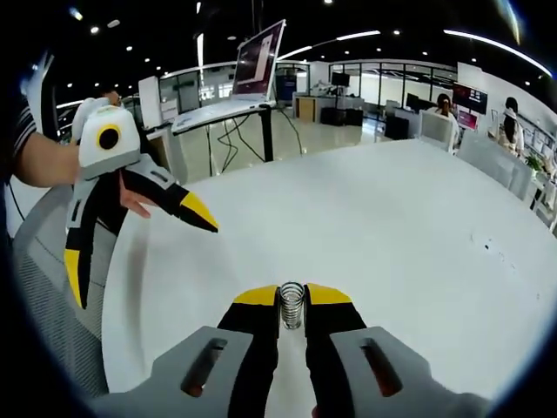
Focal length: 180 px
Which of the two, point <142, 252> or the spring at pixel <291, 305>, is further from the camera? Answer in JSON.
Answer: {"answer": "point <142, 252>"}
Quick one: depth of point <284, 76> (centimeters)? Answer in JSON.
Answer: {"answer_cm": 480.8}
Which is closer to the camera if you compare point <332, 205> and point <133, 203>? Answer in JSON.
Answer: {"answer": "point <133, 203>"}
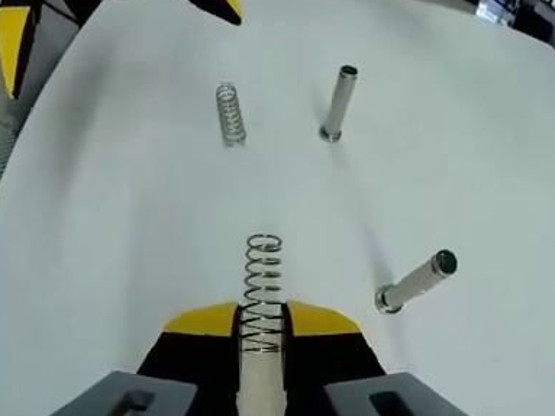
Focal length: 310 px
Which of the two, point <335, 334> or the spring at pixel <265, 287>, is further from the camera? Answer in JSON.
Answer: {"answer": "spring at pixel <265, 287>"}
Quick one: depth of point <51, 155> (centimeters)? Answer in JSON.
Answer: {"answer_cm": 18.3}
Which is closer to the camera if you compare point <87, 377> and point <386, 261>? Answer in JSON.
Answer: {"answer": "point <87, 377>"}
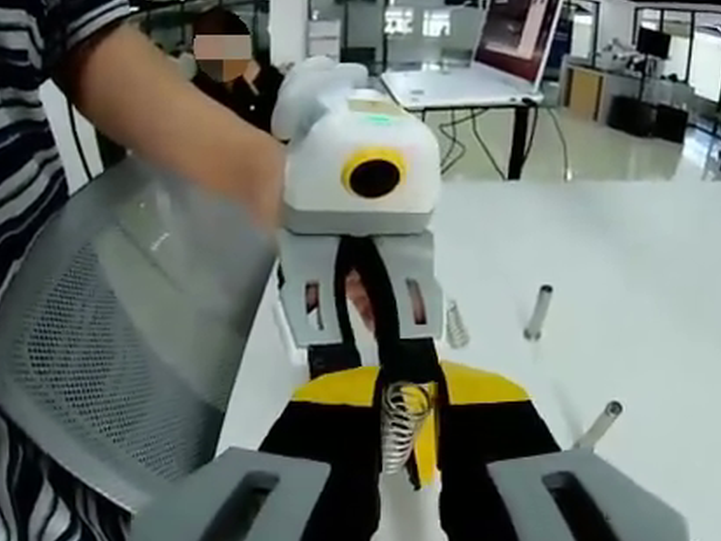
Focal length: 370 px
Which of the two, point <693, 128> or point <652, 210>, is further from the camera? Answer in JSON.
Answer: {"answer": "point <693, 128>"}
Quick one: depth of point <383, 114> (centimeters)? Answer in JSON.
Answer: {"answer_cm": 14.7}
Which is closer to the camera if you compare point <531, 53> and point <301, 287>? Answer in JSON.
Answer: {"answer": "point <301, 287>"}
